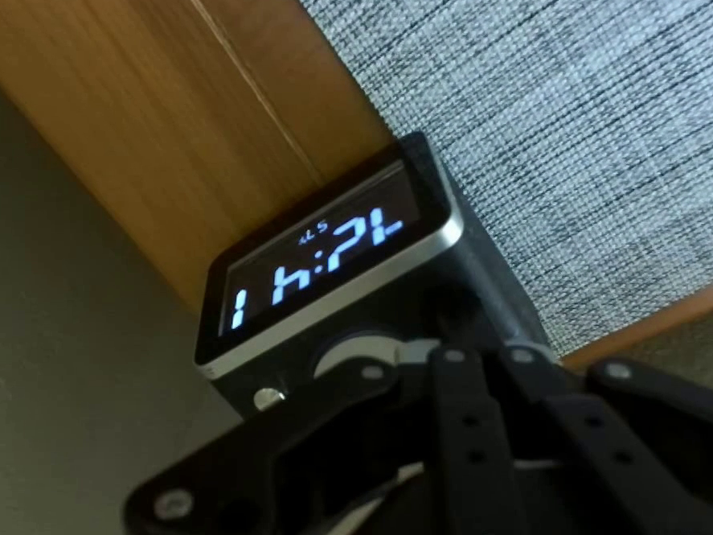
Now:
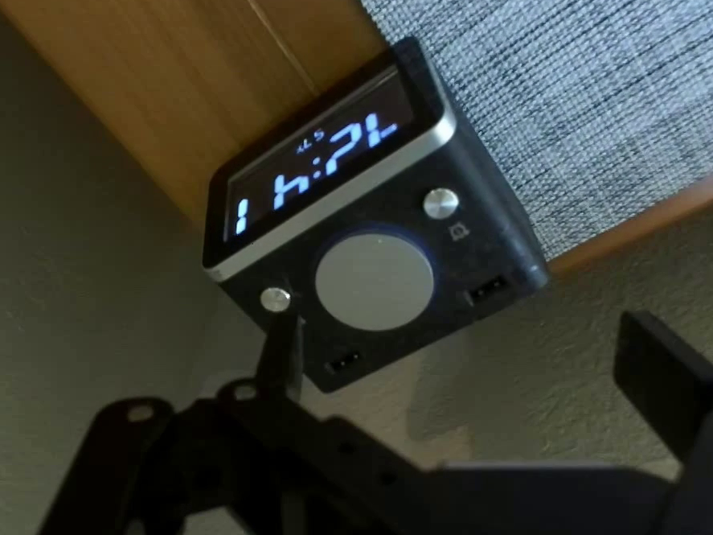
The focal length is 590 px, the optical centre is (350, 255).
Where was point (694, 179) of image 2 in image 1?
[710, 280]
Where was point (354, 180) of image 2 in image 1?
[358, 279]
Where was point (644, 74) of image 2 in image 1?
[657, 174]
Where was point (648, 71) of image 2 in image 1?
[661, 171]
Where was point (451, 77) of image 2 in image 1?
[459, 172]
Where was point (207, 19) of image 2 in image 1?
[214, 109]
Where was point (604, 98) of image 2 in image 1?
[615, 197]
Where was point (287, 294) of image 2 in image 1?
[281, 395]
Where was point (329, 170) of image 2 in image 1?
[331, 266]
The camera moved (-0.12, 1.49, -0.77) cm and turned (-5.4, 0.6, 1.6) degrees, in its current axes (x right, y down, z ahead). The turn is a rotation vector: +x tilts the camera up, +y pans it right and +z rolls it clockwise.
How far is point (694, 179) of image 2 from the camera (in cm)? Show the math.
Same point in image 1: (710, 280)
Lens distortion: small
Corrected for the turn = (710, 280) rotated by (5.4, -0.6, -1.6) degrees = (702, 214)
Shift in y = 214 - 179 = 35 px
Pixels from centre = 214 - 255 = -41 px
Depth = (focal length * move down - pixels from centre * move ahead) / shift = (590 * 1.49 - (-41) * (-0.77)) / 35 = (879.1 - 31.57) / 35 = 847.53 / 35 = 24.2 cm
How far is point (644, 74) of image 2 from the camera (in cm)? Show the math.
Same point in image 1: (657, 174)
Lens distortion: small
Corrected for the turn = (657, 174) rotated by (5.4, -0.6, -1.6) degrees = (652, 108)
Shift in y = 108 - 74 = 34 px
Pixels from centre = 108 - 255 = -147 px
Depth = (focal length * move down - pixels from centre * move ahead) / shift = (590 * 1.49 - (-147) * (-0.77)) / 34 = (879.1 - 113.19) / 34 = 765.91 / 34 = 22.5 cm
